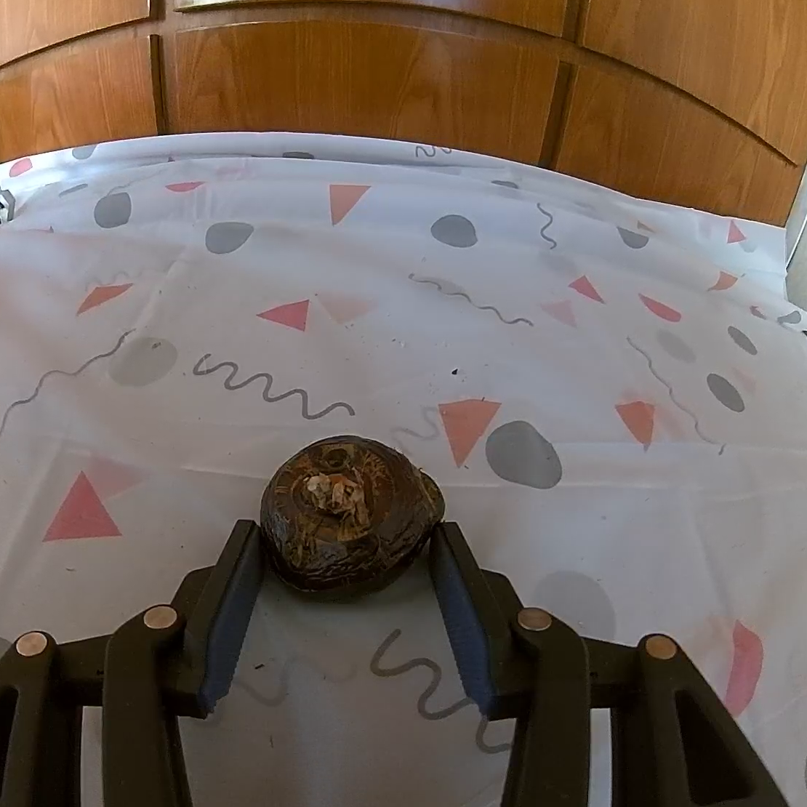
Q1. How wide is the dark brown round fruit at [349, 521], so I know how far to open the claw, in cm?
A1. 4.0

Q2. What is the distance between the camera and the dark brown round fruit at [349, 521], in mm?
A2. 103

